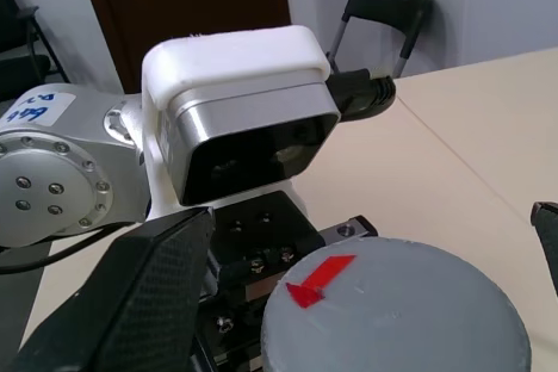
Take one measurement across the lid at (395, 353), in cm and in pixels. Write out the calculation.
Real size ~ 4.7 cm
Edge pixels: (261, 353), (531, 353)
Size in pixels = 531 - 261 = 270 px
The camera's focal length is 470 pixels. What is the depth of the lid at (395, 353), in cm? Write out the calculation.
Distance from the camera = focal length * real size / size in pixels = 470 * 4.7 / 270 = 8.2 cm
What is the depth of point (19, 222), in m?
0.199
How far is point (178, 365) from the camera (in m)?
0.077
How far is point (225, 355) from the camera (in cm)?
13.1
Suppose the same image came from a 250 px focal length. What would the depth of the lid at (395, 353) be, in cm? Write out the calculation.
Distance from the camera = focal length * real size / size in pixels = 250 * 4.7 / 270 = 4.4 cm
